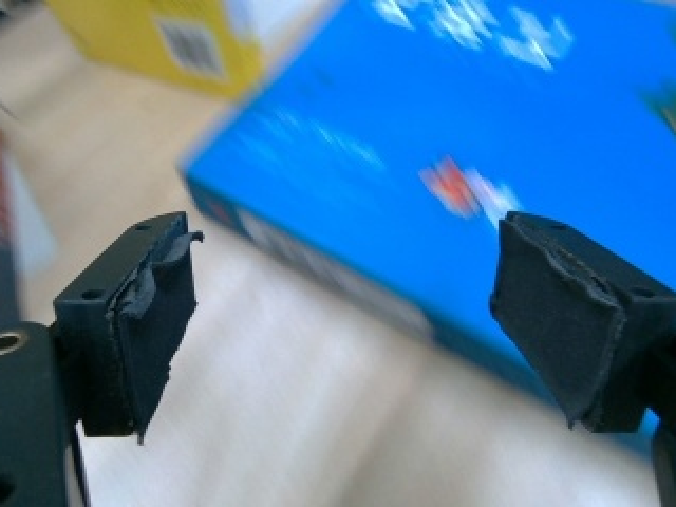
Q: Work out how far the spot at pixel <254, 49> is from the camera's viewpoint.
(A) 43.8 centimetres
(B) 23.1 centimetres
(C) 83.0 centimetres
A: (B) 23.1 centimetres
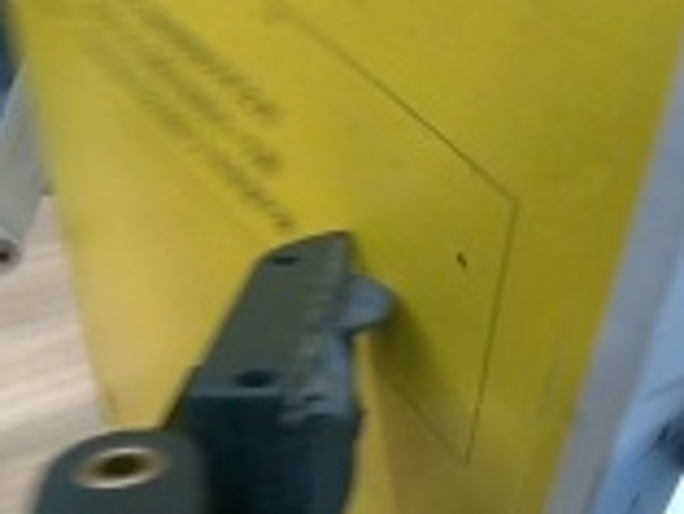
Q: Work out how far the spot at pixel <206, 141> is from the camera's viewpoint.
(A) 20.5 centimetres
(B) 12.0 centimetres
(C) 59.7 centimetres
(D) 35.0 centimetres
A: (B) 12.0 centimetres
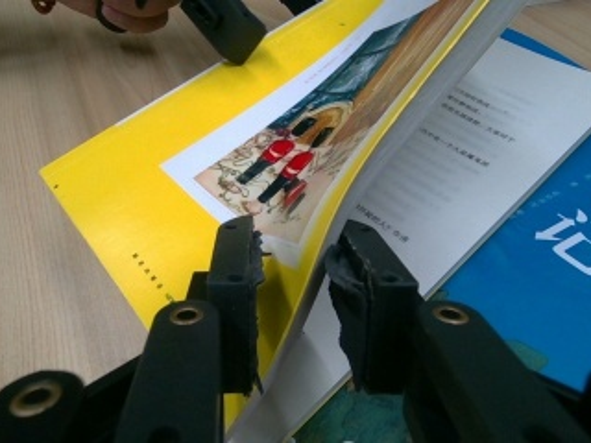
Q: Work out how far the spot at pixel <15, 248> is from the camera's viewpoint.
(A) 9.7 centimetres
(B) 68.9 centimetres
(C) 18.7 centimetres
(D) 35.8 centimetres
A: (C) 18.7 centimetres
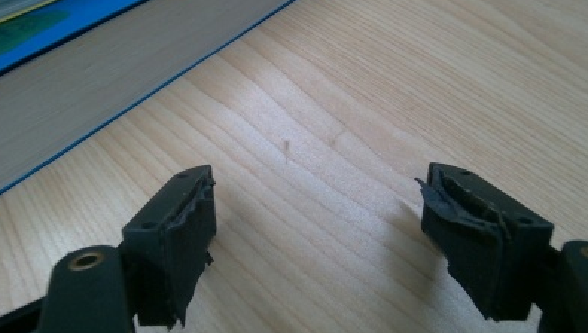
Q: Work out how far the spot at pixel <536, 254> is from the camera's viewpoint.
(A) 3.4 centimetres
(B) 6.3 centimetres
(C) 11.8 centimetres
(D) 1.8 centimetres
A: (B) 6.3 centimetres
